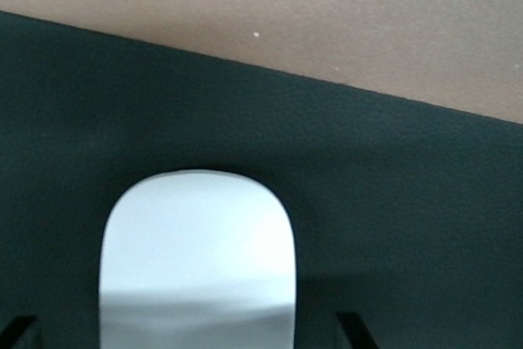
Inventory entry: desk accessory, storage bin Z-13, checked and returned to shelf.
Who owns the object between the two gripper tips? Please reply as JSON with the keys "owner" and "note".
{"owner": null, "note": "The photo can't show who owns it."}
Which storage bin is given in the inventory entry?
Bin Z-13
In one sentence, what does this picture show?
It shows a rounded, shiny white object, which may be a computer mouse, resting on a dark textured mat beside a tan surface.
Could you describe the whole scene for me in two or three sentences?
A smooth, glossy white object with a rounded end, possibly a computer mouse, lies on a dark, leather-like surface. A plain tan surface fills the top of the picture, meeting the dark one along a slanted edge. Two dark tips, probably the gripper's fingers, poke in at the bottom.
